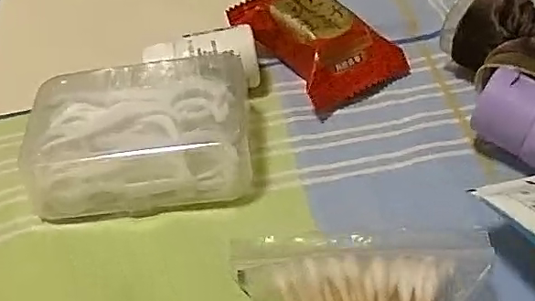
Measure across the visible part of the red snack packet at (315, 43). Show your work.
Real span ≈ 3.5 cm
Endpoints: (291, 68), (349, 10)
Apparent span = √((349 - 291)² + (68 - 10)²) = 82 px
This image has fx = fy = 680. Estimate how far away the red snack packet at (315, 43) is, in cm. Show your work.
Depth = focal length · real span / apparent span = 680 · 3.5 / 82 = 29.0 cm
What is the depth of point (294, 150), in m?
0.265
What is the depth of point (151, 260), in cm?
22.9
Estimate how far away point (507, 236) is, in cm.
23.8
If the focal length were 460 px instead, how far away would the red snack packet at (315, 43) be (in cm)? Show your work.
Depth = focal length · real span / apparent span = 460 · 3.5 / 82 = 19.6 cm
